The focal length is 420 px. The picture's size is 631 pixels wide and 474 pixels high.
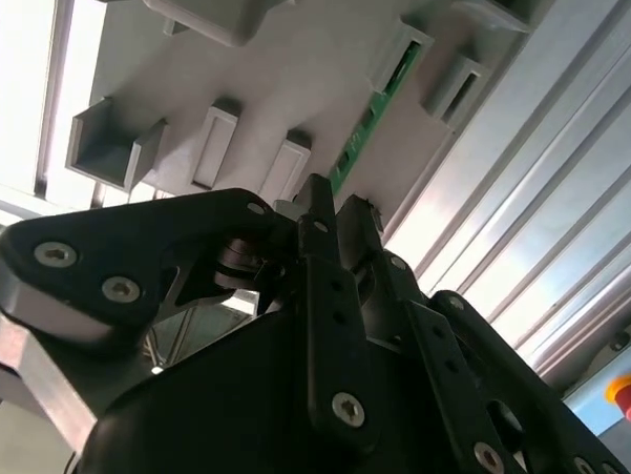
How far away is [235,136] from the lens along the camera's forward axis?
0.845ft

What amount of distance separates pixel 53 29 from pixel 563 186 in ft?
1.09

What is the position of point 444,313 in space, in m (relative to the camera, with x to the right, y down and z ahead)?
(0.037, 0.022, 0.120)

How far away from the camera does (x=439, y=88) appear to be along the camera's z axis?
0.23m

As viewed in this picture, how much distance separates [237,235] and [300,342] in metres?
0.04

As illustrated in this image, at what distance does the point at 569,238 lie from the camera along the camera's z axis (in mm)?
304

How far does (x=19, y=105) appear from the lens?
25.6 centimetres

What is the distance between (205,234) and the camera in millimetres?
96

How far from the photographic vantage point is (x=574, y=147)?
0.876 ft

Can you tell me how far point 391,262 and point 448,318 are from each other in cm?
2.4

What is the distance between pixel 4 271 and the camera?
0.220 feet

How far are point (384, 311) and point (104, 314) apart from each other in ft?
0.22

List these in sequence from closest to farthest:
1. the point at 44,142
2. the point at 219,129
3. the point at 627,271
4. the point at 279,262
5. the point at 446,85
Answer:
1. the point at 279,262
2. the point at 446,85
3. the point at 219,129
4. the point at 44,142
5. the point at 627,271

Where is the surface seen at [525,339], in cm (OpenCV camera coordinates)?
(18.1, 8.8, 36.1)

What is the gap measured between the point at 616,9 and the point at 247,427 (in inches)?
11.09

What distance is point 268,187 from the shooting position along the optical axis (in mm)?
268

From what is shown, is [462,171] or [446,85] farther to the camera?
[462,171]

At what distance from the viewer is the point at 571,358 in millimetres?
370

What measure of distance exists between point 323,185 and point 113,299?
9.4cm

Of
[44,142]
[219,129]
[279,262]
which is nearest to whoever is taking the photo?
[279,262]

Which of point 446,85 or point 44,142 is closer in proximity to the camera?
point 446,85

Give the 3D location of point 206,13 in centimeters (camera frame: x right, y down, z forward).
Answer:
(-2.7, -5.5, 9.9)

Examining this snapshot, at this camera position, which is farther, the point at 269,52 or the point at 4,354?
the point at 269,52
